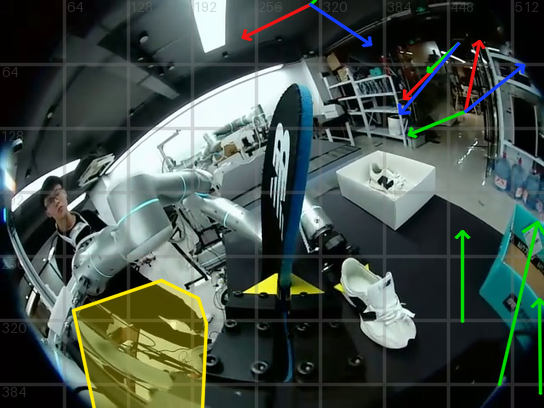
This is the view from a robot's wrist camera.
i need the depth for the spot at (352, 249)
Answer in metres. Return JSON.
{"answer_m": 0.496}

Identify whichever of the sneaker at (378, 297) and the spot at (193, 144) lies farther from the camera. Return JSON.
{"answer": "spot at (193, 144)"}

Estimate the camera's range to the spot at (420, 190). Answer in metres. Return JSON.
{"answer_m": 0.531}

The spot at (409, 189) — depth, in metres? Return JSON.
{"answer_m": 0.640}

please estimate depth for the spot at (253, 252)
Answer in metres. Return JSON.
{"answer_m": 0.812}

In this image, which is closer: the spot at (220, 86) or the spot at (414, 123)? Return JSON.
{"answer": "spot at (414, 123)"}

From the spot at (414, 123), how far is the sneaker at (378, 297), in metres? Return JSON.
{"answer_m": 3.468}

